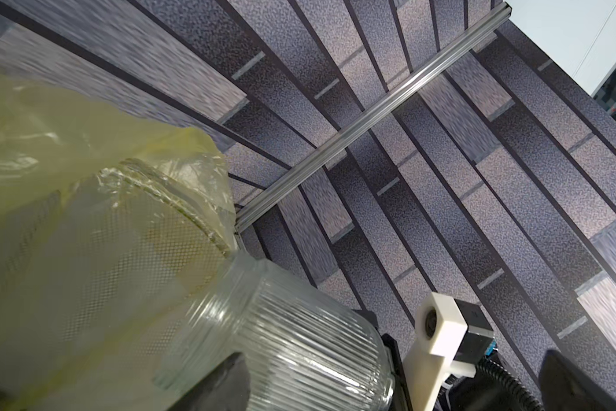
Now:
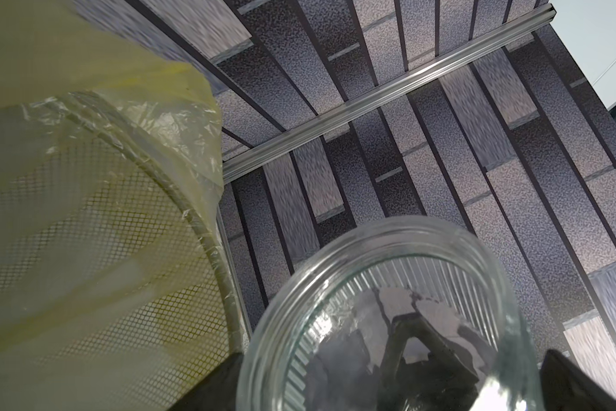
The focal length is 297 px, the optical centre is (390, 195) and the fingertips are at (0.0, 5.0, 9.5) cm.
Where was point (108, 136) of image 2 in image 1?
[149, 189]
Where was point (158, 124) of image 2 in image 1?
[181, 173]
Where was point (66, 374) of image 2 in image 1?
[143, 370]
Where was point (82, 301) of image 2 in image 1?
[147, 314]
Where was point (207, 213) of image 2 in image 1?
[226, 234]
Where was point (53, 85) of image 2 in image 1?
[112, 159]
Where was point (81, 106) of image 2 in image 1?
[130, 171]
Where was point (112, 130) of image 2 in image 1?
[152, 184]
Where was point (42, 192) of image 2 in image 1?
[112, 237]
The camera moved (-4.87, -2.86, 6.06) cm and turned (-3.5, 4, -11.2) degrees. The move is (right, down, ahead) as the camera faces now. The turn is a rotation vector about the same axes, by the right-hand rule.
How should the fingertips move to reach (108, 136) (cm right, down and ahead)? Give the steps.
Same point in image 1: (149, 189)
Lens distortion: small, but non-square pixels can throw off triangulation
Estimated depth ≈ 17.2 cm
Right of the camera ≈ -16.4 cm
Down from the camera ≈ -3.2 cm
Offset = (right, down, depth) − fingertips = (-16.4, -3.2, 17.2) − (0.0, 5.0, 9.5) = (-16.4, -8.2, 7.7) cm
Between the fingers? no
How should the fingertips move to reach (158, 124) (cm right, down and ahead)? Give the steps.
Same point in image 1: (181, 173)
Lens distortion: small, but non-square pixels can throw off triangulation
Estimated depth ≈ 18.3 cm
Right of the camera ≈ -14.4 cm
Down from the camera ≈ -4.1 cm
Offset = (right, down, depth) − fingertips = (-14.4, -4.1, 18.3) − (0.0, 5.0, 9.5) = (-14.4, -9.1, 8.8) cm
Between the fingers? no
